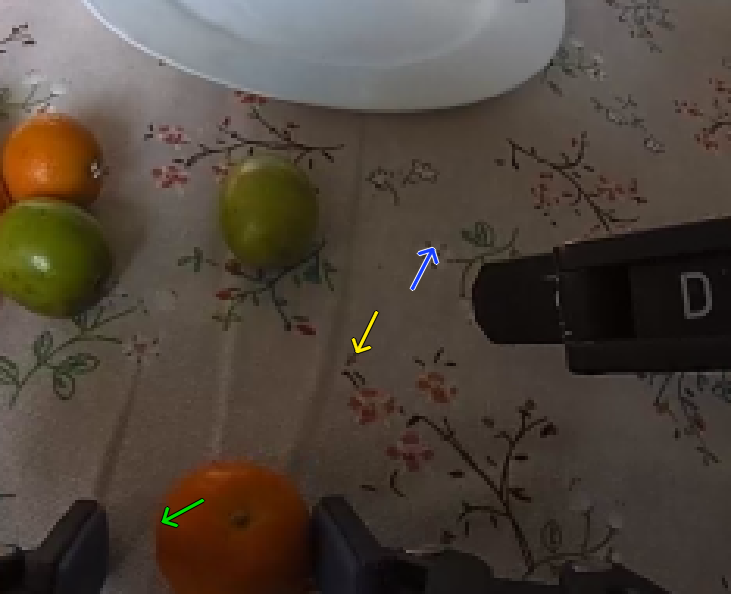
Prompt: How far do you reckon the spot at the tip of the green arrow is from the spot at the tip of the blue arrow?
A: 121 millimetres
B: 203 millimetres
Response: A: 121 millimetres

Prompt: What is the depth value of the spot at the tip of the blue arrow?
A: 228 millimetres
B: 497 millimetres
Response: A: 228 millimetres

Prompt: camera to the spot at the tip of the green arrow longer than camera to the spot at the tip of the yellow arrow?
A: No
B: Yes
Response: A: No

